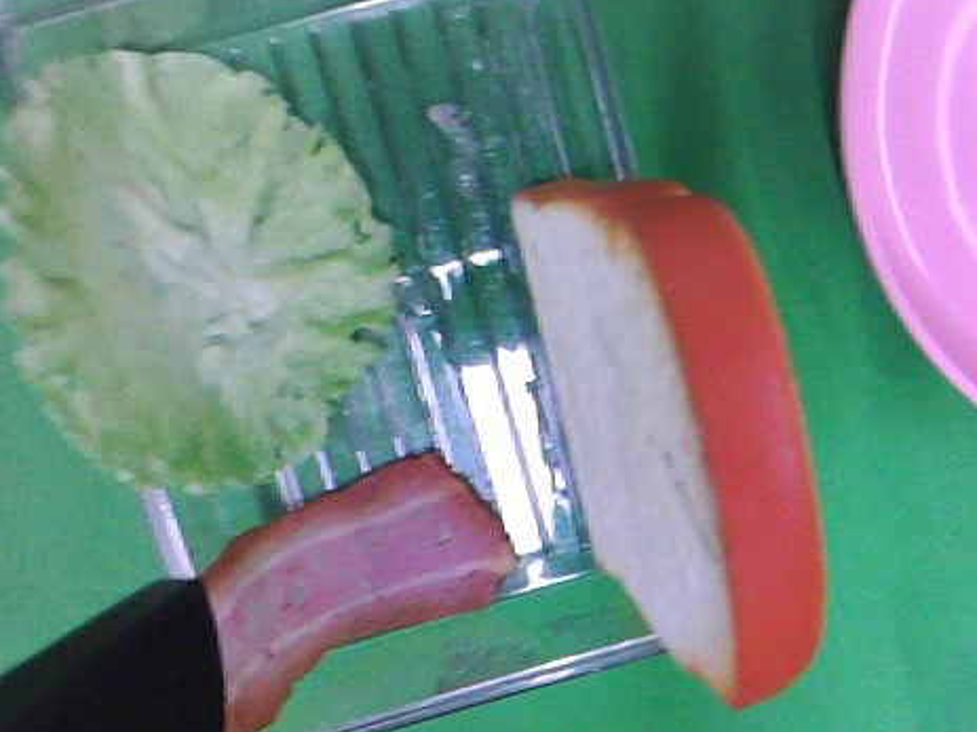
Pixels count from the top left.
Question: Would telling the robot to swing its gripper rightward in the camera frame send it away from it or toward it, with respect to the lettuce?
a) away from it
b) toward it
Answer: a

Question: Sweeping sideways from the photo's centre, which direction gets you to the edge without ever passing the lettuce, left or right?
a) right
b) left
Answer: a

